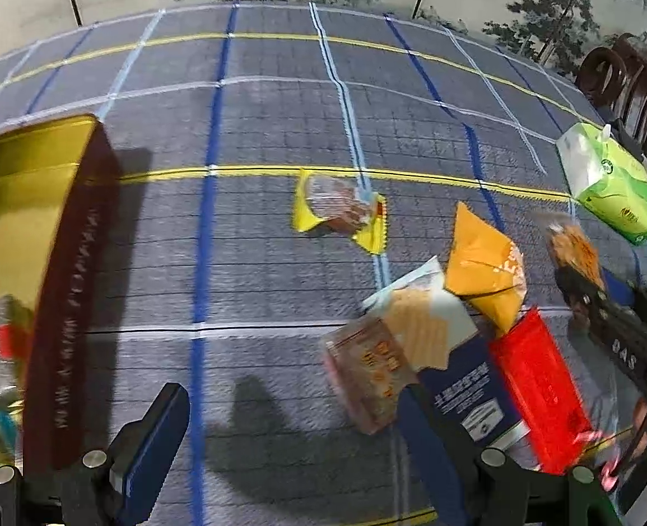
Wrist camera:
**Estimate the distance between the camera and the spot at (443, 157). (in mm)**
262 millimeters

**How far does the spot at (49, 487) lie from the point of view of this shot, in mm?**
50 millimeters

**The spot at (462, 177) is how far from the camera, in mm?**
256 millimeters

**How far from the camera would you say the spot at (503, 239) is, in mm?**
190 millimeters

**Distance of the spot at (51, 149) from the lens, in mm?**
181 millimeters

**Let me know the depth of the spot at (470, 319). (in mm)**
180 millimeters

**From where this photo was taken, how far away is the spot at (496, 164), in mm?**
273 millimeters

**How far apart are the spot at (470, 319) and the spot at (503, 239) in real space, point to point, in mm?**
54 millimeters

